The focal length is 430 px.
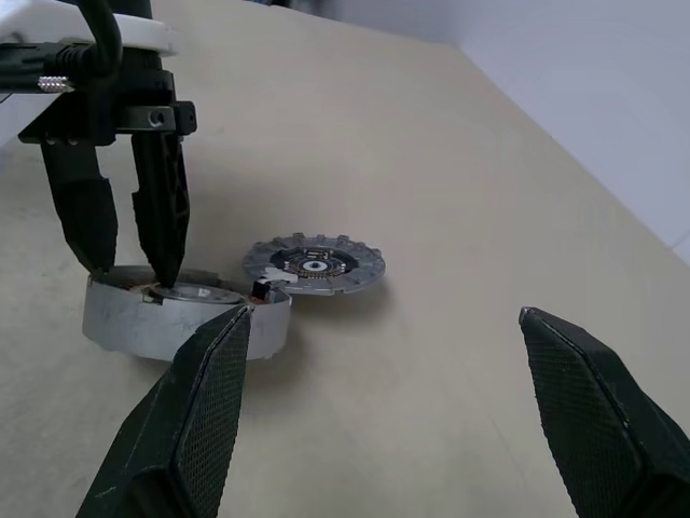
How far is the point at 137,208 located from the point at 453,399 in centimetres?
17.8

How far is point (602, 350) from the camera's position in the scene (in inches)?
3.12

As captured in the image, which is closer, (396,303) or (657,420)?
(657,420)

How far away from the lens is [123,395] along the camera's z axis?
177mm

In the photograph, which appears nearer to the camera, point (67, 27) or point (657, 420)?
point (657, 420)

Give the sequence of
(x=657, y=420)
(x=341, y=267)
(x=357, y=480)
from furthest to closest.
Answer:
(x=341, y=267) → (x=357, y=480) → (x=657, y=420)

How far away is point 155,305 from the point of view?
0.157 m

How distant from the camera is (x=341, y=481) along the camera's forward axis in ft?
0.572

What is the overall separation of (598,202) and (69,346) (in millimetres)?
562

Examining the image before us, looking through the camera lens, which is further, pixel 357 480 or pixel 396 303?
pixel 396 303

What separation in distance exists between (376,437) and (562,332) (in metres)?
0.131

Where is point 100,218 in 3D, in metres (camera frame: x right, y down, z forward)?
(-0.110, -0.019, 0.194)

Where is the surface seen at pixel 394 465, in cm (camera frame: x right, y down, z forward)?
(2.4, 9.1, 18.7)

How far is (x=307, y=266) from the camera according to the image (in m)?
0.248

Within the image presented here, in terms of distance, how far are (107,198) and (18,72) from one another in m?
0.099

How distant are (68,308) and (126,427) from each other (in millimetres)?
165

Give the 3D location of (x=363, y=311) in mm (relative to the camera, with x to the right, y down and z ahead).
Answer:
(15, 31, 256)

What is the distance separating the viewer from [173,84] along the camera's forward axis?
0.160 meters

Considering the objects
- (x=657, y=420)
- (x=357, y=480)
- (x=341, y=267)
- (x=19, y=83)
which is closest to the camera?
(x=657, y=420)

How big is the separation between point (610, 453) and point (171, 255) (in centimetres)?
16.0

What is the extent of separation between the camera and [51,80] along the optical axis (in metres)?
0.105

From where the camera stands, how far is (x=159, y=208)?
16.8 cm

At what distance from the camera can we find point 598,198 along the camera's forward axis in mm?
529
